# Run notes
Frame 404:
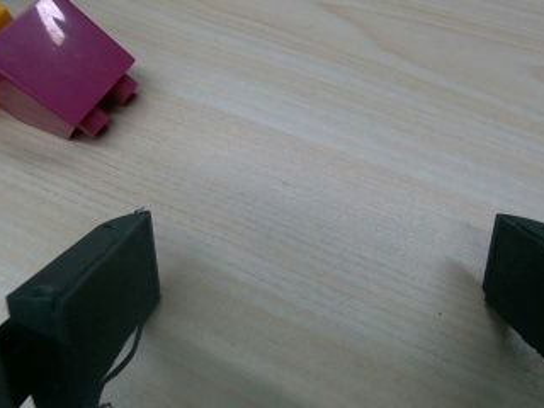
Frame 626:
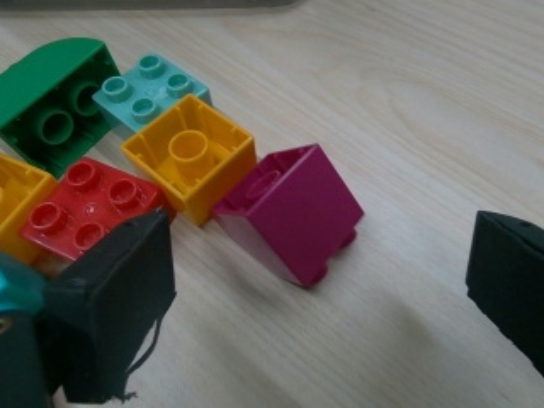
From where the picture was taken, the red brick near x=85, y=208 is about 4.5 inches away.
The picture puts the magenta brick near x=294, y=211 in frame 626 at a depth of 4.2 inches.
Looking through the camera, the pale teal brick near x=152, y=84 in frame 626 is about 5.7 inches away.
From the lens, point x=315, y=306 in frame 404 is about 3.9 inches away.
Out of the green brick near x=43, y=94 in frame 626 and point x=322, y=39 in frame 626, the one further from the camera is point x=322, y=39 in frame 626.
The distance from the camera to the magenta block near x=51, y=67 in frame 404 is 4.3 inches.
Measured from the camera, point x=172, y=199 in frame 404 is 4.5 inches away.
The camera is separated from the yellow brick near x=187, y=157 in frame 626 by 5.2 inches.
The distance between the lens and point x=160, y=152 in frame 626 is 5.2 inches.
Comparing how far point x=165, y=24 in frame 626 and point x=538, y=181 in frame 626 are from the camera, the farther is point x=165, y=24 in frame 626.
